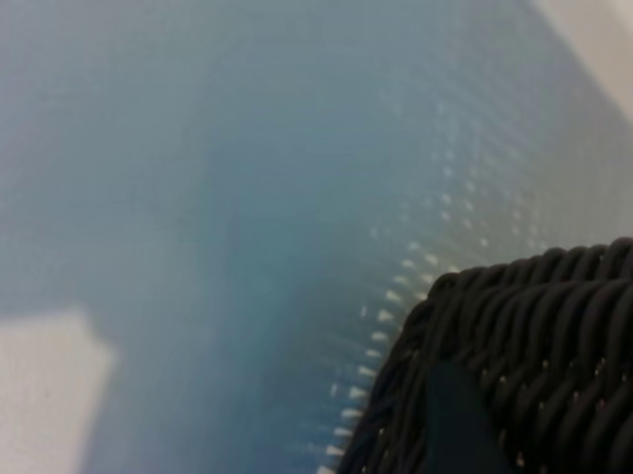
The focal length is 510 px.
Seen from the camera, the point at 95,37 lies at a depth of 121mm.
The point at 120,112 has a depth from the camera of 125mm.
Relative to the camera, the point at 85,306 sits at a depth of 124mm.
Checking the point at 273,396 against the point at 72,298, the one with less depth is the point at 72,298.
distance from the point at 120,112 to the point at 57,455 is roughly 84mm
The point at 57,455 is at a depth of 123mm.
